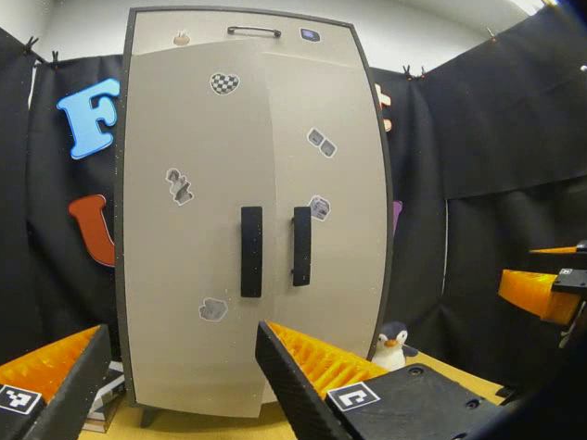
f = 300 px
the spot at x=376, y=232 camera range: 55.3 centimetres
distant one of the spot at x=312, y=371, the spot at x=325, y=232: the spot at x=325, y=232
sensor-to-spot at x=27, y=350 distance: 64.3 centimetres
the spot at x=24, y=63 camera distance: 59.0 centimetres
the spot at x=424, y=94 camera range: 134.7 centimetres
